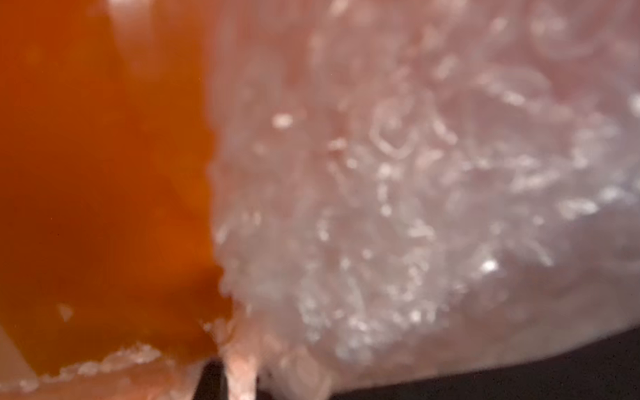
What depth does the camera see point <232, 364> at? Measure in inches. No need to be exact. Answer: Point <232, 364> sits about 4 in away.
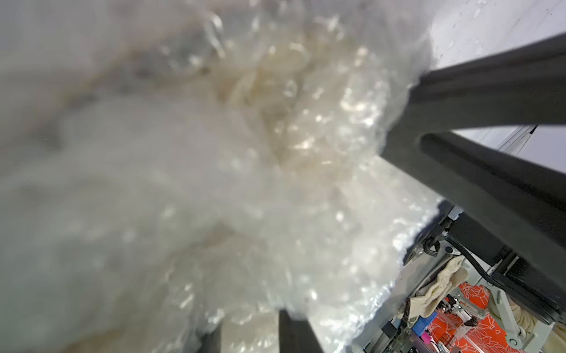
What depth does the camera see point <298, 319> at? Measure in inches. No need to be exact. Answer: Point <298, 319> sits about 3 in away.
